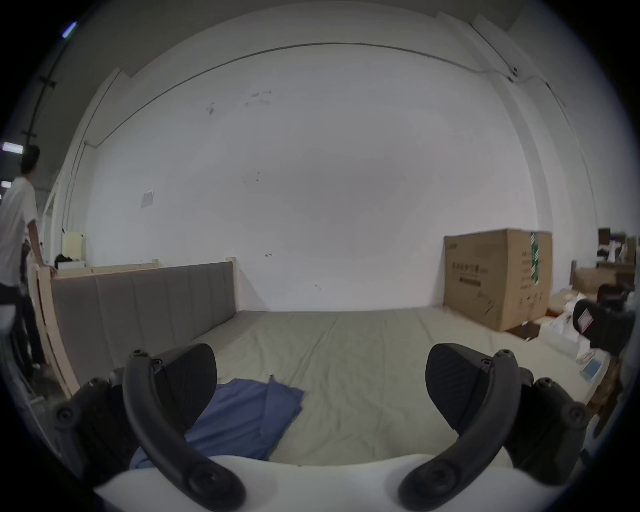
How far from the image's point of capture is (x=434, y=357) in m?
0.077

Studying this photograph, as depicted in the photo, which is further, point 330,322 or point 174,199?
point 174,199

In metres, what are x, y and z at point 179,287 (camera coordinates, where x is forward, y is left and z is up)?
(0.687, 0.626, -0.136)

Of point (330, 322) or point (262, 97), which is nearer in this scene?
point (330, 322)

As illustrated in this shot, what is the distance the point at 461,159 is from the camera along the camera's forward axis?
1.138 meters

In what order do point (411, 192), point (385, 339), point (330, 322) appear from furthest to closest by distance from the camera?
point (411, 192) → point (330, 322) → point (385, 339)

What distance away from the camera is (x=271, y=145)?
1251mm

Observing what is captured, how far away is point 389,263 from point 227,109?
1.939 m

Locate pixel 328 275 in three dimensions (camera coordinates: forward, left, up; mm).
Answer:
(1252, -56, -121)

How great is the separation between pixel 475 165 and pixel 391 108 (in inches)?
33.70

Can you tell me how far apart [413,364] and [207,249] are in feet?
4.881

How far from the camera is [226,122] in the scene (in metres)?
1.272

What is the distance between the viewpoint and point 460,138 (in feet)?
3.686

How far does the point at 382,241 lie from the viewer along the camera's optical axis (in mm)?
1223

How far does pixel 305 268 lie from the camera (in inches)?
49.64

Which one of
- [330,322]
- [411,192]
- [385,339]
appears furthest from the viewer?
[411,192]

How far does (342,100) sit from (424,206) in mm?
1079

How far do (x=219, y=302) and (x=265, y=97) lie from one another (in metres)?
1.701

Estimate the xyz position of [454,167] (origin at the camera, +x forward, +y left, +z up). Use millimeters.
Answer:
(1150, -1062, 709)

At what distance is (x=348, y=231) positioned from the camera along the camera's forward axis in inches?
48.64

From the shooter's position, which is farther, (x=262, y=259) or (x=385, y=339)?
(x=262, y=259)

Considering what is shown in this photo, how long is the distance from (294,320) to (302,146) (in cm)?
119.4

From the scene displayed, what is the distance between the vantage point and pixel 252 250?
4.205 feet
